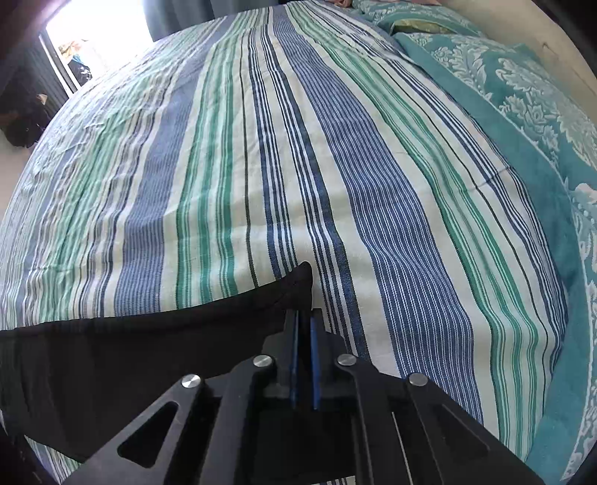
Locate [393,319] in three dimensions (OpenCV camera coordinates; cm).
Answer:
(5.4, 3.7, 12.6)

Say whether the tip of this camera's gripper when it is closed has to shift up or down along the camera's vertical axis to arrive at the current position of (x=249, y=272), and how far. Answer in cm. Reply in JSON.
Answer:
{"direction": "up", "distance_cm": 2.6}

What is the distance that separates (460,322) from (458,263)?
0.04 m

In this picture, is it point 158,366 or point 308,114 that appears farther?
point 308,114

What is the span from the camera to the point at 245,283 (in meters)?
0.14

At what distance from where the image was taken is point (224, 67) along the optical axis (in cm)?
26.8

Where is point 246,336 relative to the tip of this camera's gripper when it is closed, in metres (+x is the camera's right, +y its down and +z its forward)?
(-0.036, 0.012, 0.002)

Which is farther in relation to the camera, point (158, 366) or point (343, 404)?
point (158, 366)

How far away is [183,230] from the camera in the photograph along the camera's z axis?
16.3 centimetres

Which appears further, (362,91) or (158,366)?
(362,91)

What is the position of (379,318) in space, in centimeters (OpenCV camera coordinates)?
(4.5, 3.6, 12.7)

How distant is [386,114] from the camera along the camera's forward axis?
7.53 inches

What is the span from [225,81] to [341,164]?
0.24m

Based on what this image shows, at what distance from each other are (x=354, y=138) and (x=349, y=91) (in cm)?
9.1

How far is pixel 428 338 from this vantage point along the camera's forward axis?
0.12 m

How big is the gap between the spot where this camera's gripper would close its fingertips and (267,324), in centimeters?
2.3

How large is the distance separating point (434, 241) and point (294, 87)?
23.3 centimetres

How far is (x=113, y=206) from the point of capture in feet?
0.60

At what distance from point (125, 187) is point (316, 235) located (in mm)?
221

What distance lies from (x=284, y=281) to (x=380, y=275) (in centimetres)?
5.9

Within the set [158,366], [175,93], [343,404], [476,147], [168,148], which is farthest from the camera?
[175,93]

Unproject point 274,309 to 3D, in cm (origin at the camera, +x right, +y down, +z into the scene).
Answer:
(-1.7, 3.2, 13.6)

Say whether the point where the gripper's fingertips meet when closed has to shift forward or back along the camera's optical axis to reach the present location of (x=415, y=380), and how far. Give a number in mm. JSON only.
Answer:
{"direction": "back", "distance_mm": 64}

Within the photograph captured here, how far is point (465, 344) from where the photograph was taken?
0.11 meters

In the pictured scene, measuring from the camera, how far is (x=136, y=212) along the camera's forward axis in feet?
0.58

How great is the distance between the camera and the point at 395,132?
18.1cm

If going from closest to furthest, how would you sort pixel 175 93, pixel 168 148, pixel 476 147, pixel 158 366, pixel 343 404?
1. pixel 343 404
2. pixel 158 366
3. pixel 476 147
4. pixel 168 148
5. pixel 175 93
